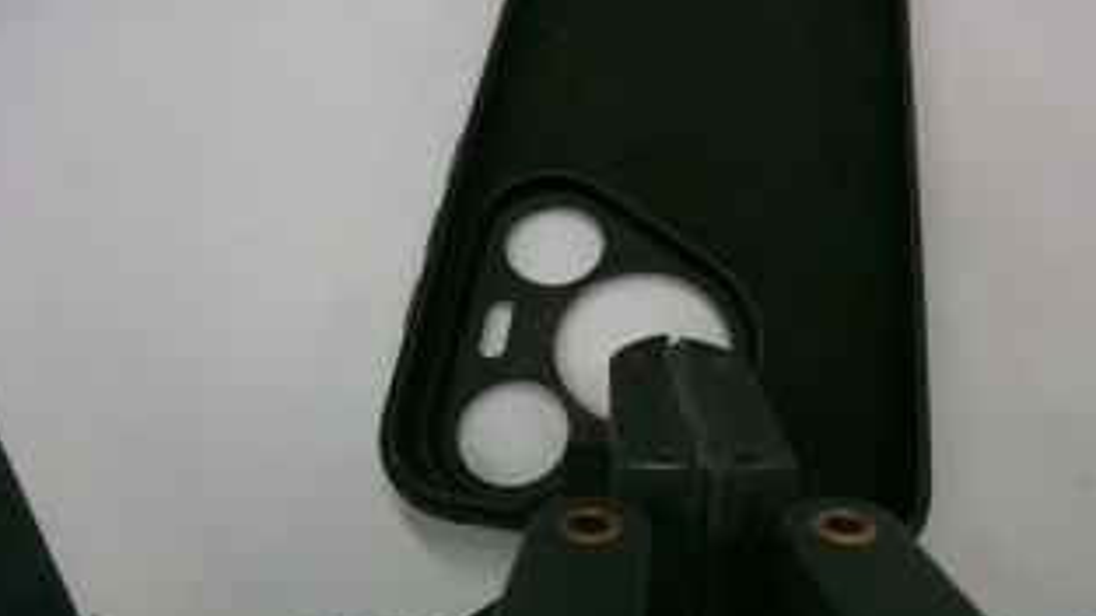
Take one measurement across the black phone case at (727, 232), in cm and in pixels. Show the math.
Physical size ~ 8.7 cm
Edge pixels: (432, 232), (915, 232)
Apparent size = 915 - 432 = 483 px
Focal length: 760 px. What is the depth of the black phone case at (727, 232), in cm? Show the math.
Depth = focal length * physical size / apparent size = 760 * 8.7 / 483 = 13.7 cm
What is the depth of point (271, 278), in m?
0.14
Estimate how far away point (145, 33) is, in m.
0.17
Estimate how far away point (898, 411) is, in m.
0.12
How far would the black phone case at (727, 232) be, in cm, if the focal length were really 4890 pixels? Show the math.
Depth = focal length * physical size / apparent size = 4890 * 8.7 / 483 = 88.1 cm
